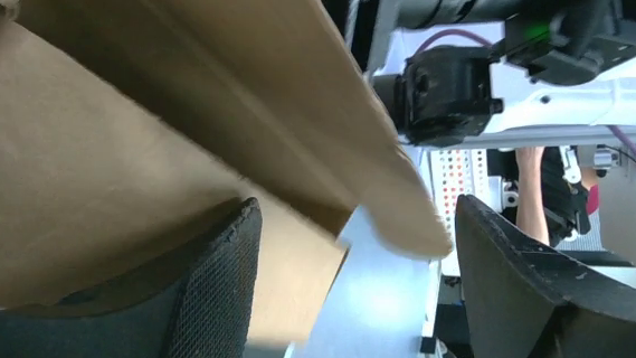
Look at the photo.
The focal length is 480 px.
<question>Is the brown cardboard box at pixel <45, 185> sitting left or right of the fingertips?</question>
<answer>left</answer>
